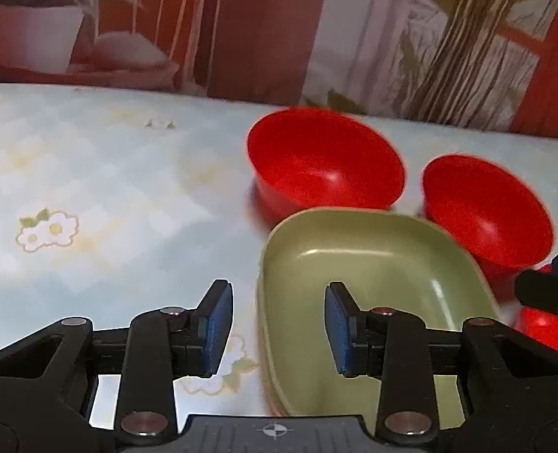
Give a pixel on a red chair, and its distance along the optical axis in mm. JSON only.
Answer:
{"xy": [44, 6], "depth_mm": 399}

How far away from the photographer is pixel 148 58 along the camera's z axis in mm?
468

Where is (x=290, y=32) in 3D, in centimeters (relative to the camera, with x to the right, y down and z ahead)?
(1.3, -21.2, 45.5)

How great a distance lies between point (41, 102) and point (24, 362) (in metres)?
0.38

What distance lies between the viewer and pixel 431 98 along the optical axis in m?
0.52

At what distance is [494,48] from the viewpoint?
455 millimetres

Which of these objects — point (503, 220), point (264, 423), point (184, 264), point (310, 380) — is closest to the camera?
point (264, 423)

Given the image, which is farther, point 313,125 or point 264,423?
point 313,125

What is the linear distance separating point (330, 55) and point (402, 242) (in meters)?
0.28

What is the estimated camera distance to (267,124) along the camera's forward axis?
325 mm

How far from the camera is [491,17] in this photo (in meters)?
0.43

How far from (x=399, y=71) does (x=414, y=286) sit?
30.4 centimetres

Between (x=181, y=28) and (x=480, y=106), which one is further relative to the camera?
(x=480, y=106)

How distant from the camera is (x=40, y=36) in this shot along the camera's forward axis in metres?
0.42

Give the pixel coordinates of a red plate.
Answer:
(549, 326)

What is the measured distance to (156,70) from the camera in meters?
0.48

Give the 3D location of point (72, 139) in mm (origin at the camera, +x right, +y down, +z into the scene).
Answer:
(-177, -71, 349)

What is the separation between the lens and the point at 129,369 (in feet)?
0.26

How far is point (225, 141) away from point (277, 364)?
212 mm
